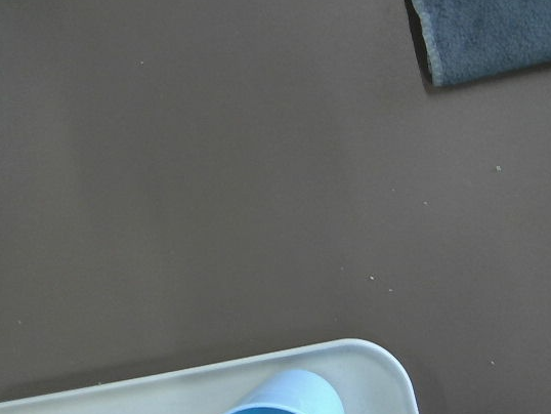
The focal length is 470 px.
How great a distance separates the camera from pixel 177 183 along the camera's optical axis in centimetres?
31.0

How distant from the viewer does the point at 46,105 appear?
1.086 feet

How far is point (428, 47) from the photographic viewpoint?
0.264 m

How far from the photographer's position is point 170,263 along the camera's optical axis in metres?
0.309

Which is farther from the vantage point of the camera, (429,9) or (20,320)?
(20,320)

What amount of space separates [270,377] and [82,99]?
0.725 feet

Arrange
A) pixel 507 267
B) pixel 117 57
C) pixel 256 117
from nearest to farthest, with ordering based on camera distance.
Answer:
pixel 507 267
pixel 256 117
pixel 117 57

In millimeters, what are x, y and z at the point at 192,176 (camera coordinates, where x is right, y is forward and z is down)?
(-54, 308, -19)

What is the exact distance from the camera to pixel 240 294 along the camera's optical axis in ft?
0.980

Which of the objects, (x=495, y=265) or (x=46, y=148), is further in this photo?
(x=46, y=148)

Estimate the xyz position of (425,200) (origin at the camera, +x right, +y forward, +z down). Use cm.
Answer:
(8.8, 27.6, -0.4)

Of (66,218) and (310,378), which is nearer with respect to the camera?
(310,378)

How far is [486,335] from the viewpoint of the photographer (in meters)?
0.267

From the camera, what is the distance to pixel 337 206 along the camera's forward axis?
11.31 inches

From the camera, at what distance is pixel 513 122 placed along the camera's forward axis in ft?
0.875

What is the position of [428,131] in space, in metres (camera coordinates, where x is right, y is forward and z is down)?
(0.090, 0.277, -0.044)

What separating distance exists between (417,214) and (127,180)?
0.614 feet

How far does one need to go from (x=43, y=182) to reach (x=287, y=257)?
17.7 centimetres

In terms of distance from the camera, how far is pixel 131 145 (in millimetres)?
317

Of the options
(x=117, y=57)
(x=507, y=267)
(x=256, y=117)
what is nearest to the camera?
(x=507, y=267)

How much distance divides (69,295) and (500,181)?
0.284 meters

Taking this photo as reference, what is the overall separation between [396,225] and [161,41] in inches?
7.58
